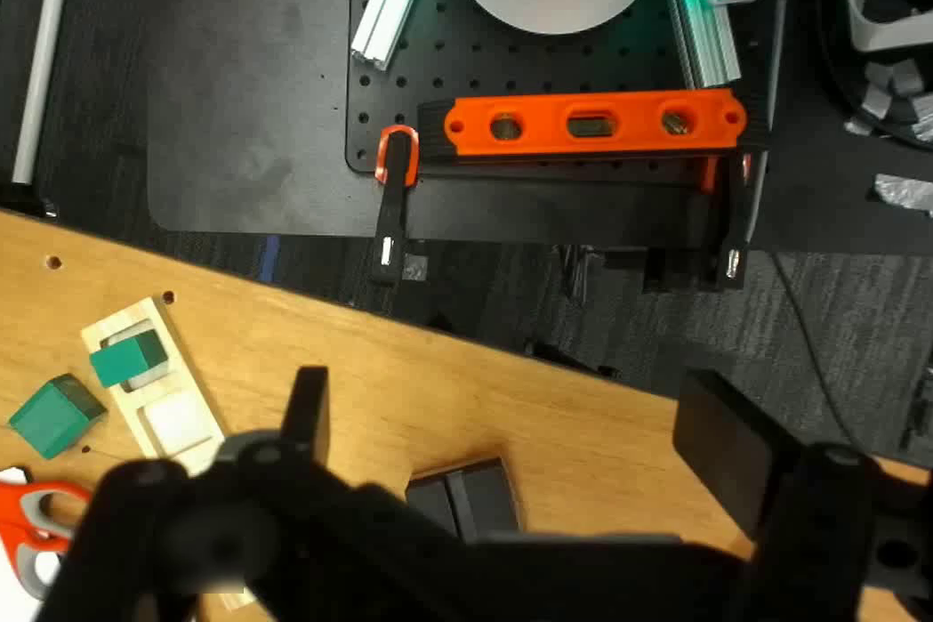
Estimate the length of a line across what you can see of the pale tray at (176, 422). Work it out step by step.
Physical size ≈ 5.6 cm
Opposite edges: (120, 411), (192, 375)
Size in pixels = √((192 - 120)² + (411 - 375)²) = 80 px
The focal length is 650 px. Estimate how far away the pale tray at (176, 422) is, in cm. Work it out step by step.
Depth = focal length × physical size / size in pixels = 650 × 5.6 / 80 = 45.5 cm
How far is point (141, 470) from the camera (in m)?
0.106
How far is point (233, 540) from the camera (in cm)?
11.4
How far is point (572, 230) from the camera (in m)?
0.438
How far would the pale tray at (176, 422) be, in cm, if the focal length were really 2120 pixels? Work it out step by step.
Depth = focal length × physical size / size in pixels = 2120 × 5.6 / 80 = 148.4 cm
